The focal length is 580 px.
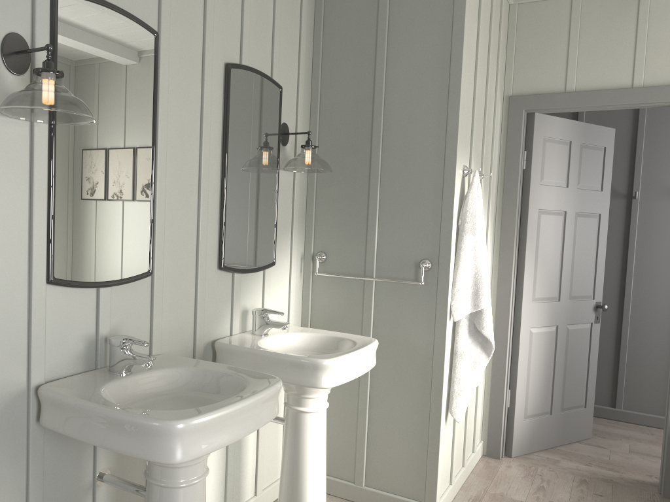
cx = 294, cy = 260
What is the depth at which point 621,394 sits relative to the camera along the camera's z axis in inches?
171

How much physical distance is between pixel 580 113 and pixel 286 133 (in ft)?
9.30

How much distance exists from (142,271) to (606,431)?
3.68 m

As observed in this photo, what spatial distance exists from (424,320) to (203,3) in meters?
1.66

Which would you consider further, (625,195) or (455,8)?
(625,195)

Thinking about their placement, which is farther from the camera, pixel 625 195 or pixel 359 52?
pixel 625 195

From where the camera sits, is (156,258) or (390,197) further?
(390,197)

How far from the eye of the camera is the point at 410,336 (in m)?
2.74

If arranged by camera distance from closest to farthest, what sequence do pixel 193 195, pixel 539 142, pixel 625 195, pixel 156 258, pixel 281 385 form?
pixel 281 385 < pixel 156 258 < pixel 193 195 < pixel 539 142 < pixel 625 195

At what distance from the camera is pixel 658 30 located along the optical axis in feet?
10.1

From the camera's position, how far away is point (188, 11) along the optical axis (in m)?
2.11

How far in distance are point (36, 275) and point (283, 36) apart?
65.3 inches

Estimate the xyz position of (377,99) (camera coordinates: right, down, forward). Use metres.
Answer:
(0.40, -0.77, 2.77)

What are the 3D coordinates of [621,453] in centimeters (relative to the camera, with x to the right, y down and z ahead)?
(210, 124, 372)

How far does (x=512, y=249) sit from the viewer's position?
3.45 metres

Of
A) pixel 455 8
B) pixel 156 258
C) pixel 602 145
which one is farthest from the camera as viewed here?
pixel 602 145

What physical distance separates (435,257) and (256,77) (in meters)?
1.14

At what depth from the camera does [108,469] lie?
1.91 meters

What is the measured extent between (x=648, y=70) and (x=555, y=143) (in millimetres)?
611

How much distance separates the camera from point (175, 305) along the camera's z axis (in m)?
2.16

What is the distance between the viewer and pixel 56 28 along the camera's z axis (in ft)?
5.30

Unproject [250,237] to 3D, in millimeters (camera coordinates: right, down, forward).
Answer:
(-191, -98, 2534)

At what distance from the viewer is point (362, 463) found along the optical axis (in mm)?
2879
